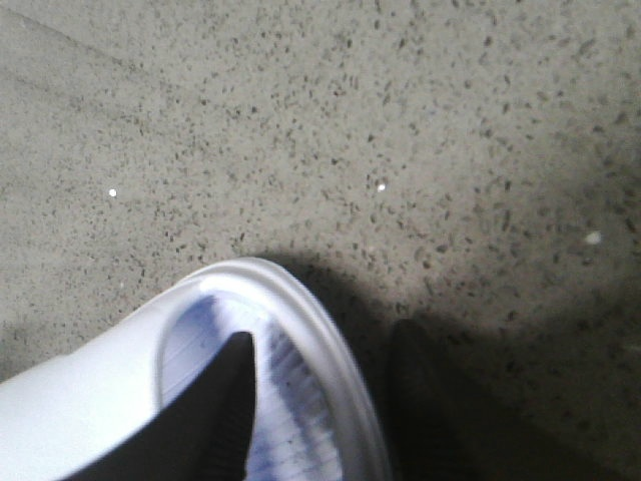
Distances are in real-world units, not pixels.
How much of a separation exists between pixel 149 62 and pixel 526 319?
20.2 cm

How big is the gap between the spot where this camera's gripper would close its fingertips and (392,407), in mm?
19

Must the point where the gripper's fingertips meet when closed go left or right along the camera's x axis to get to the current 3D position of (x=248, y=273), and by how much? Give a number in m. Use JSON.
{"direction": "left", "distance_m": 0.022}

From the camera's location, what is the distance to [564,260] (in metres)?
0.109

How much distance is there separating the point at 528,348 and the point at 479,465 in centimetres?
5.4

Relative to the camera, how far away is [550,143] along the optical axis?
115 millimetres

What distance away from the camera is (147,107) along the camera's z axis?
228mm

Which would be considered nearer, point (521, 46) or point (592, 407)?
point (592, 407)

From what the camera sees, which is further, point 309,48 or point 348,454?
point 309,48

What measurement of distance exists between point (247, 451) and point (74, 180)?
0.210 meters

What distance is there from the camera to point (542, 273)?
0.365 ft

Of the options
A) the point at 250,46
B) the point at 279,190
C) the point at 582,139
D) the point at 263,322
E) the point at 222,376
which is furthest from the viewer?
the point at 250,46

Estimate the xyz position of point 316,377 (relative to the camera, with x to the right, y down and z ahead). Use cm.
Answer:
(-0.2, 3.3, 11.2)

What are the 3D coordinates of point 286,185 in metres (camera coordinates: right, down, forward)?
(-0.013, -0.015, 0.165)

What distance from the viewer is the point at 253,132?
0.179 m

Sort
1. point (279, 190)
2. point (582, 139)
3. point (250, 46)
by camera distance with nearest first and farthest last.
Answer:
point (582, 139)
point (279, 190)
point (250, 46)

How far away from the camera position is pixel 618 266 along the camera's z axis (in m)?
0.102

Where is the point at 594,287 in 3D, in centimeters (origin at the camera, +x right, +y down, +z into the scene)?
(5.7, 1.2, 10.4)

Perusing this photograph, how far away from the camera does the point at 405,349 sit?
10.1cm

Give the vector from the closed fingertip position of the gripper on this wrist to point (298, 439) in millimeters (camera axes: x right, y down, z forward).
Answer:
(-7, 21, 7)

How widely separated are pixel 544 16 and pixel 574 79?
19mm

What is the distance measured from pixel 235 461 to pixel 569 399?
0.228 feet

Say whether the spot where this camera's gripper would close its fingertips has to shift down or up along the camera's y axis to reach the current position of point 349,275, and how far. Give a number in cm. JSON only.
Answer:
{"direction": "up", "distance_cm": 1.9}

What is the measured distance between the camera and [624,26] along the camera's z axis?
10.9 cm

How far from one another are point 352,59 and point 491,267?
80 millimetres

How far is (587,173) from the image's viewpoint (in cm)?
10.9

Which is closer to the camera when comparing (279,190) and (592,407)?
(592,407)
